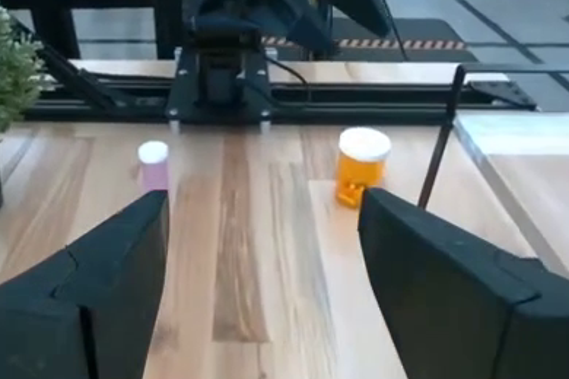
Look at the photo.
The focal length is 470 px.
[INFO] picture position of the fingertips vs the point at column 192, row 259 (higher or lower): higher
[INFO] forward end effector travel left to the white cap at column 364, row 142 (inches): 12
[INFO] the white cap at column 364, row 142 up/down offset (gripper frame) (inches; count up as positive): -4
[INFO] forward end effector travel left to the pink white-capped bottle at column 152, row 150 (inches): 12
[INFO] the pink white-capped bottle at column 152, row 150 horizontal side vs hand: left
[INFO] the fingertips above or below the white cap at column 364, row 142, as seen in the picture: below
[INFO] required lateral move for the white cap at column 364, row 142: right
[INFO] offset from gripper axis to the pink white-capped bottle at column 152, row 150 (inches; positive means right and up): (-3, -4)
